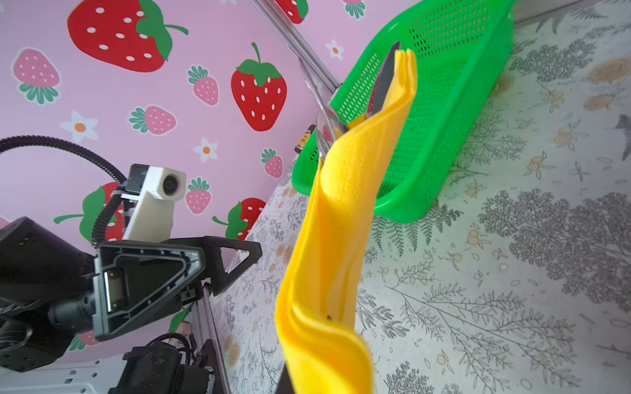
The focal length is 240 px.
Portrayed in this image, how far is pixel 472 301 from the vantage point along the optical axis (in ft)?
0.760

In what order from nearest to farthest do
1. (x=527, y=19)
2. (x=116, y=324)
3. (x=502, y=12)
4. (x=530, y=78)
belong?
(x=116, y=324) < (x=502, y=12) < (x=530, y=78) < (x=527, y=19)

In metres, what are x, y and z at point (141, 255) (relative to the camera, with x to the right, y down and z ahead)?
(-0.133, 0.042, 0.183)

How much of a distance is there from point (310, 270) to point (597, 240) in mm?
262

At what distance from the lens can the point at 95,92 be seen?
0.529 metres

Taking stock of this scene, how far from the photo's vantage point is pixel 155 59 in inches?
22.49

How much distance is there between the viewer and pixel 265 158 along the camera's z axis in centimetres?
74.8

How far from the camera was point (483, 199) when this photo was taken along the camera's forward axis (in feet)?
0.891

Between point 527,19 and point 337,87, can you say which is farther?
point 337,87

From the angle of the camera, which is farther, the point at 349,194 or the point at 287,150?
the point at 287,150

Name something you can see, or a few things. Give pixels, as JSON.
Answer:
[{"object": "roll", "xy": [333, 247]}]

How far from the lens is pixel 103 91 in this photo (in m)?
0.535

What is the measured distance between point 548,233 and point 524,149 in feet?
0.322

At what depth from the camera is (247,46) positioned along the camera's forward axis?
26.40 inches

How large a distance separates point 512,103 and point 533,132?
0.057m

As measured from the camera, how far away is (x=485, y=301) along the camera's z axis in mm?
224

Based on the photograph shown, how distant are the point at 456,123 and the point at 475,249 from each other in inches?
5.34

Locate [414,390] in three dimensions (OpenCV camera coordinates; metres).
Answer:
(0.025, 0.046, 0.060)
